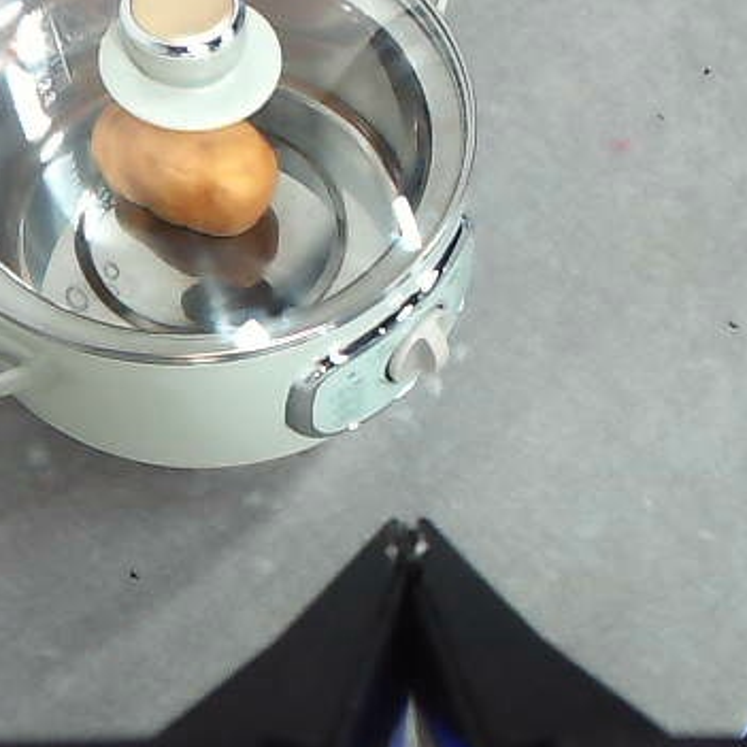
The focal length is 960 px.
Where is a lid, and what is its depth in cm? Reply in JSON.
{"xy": [32, 77], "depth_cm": 44.2}
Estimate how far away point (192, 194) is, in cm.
46.2
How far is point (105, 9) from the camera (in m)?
0.45
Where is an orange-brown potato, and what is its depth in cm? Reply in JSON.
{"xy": [188, 171], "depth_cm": 44.8}
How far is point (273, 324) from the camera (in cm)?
37.0
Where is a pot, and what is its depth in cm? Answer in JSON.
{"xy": [156, 379], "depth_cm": 37.1}
